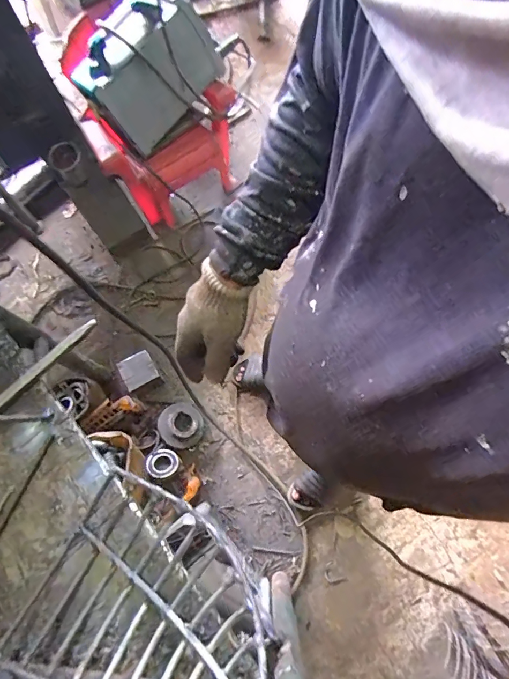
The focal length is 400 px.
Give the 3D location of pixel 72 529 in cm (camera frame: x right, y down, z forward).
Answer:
(-16.4, 17.1, 35.9)

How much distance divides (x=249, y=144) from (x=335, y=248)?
158.7 cm

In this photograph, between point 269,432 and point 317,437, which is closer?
point 317,437

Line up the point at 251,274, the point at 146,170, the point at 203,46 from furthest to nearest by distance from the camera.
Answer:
1. the point at 146,170
2. the point at 203,46
3. the point at 251,274

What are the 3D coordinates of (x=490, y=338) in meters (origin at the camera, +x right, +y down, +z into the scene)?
(0.107, -0.001, 0.182)

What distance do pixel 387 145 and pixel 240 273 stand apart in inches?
9.55

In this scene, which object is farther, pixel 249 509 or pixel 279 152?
pixel 249 509

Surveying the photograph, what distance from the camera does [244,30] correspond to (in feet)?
5.749

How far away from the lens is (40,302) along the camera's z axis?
138.8 centimetres

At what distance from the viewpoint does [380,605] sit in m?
1.122

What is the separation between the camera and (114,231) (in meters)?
1.313

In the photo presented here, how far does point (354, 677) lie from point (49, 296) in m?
1.466

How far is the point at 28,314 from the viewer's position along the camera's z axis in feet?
4.565

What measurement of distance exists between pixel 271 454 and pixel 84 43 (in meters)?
1.240

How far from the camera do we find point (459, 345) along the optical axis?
0.646 feet

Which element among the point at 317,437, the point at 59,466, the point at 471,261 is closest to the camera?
the point at 471,261

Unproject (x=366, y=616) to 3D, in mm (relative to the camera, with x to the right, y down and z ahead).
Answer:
(312, 772, 1115)

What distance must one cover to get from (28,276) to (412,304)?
1455 millimetres

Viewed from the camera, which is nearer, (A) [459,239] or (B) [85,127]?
(A) [459,239]

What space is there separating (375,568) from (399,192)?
4.021ft

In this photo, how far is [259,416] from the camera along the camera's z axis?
50.24 inches

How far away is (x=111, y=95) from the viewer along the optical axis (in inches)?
44.82

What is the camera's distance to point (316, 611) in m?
1.110
